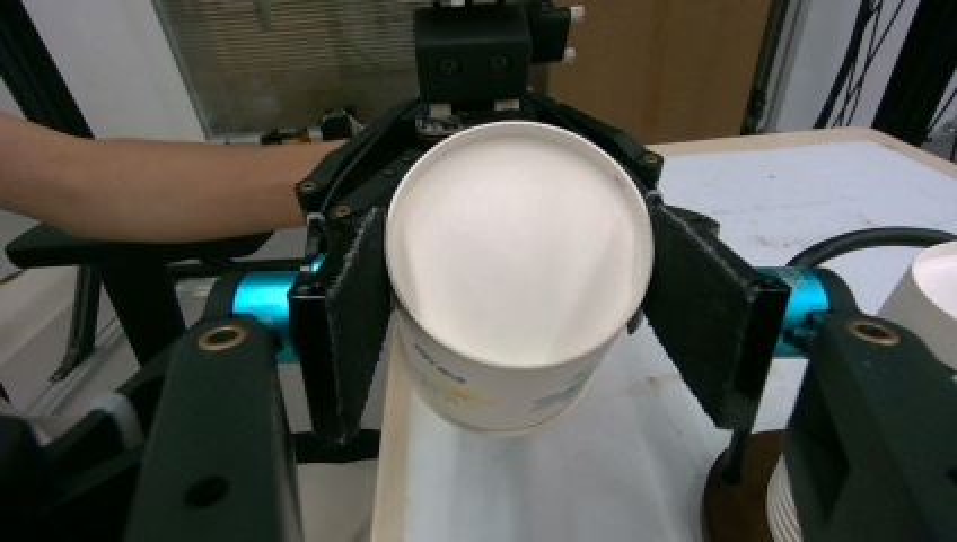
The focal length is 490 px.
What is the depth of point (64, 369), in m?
1.044
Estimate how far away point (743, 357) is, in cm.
7.3
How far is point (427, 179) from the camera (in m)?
0.111
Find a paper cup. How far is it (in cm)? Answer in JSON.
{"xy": [520, 224], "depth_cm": 10.7}
